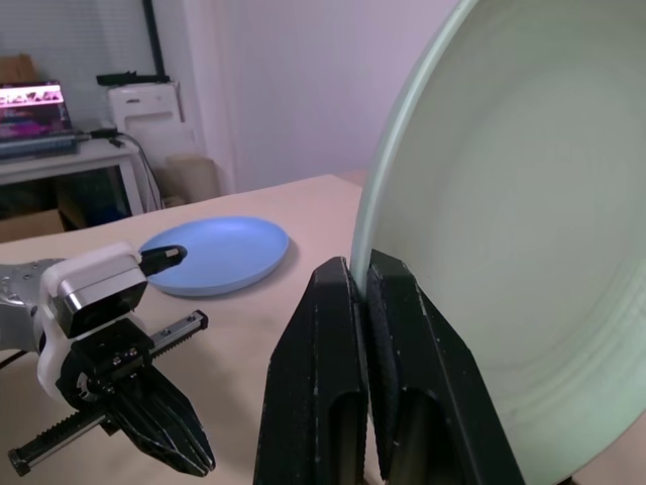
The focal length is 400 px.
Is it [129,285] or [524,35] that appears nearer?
[524,35]

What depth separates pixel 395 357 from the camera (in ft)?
0.209

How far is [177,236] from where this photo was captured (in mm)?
564

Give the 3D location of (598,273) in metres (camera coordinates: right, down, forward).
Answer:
(0.111, 0.012, 0.156)

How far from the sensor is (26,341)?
0.257m

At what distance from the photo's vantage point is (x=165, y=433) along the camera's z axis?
0.203 metres

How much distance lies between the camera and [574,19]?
0.368 feet

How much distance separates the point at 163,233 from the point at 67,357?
1.131 feet

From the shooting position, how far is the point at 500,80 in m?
0.108

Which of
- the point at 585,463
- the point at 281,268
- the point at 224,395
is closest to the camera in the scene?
the point at 585,463

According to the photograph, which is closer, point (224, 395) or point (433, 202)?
point (433, 202)

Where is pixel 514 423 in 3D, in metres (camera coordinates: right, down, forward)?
(0.073, 0.067, 0.146)

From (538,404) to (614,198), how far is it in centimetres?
8.3

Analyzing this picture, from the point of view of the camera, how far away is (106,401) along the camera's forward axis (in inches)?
8.60

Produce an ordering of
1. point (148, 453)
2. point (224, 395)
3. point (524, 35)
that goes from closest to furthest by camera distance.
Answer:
point (524, 35) < point (148, 453) < point (224, 395)

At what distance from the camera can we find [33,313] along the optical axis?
245 millimetres

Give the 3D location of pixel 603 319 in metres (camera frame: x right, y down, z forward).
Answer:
(0.118, 0.032, 0.162)

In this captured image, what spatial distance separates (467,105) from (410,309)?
0.064m

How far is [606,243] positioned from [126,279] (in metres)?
0.221

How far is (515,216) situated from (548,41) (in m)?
0.051

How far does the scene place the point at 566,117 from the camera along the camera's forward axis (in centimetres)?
12.5

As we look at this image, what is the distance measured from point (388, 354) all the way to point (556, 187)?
0.332 ft

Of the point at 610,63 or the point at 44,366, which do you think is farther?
the point at 44,366
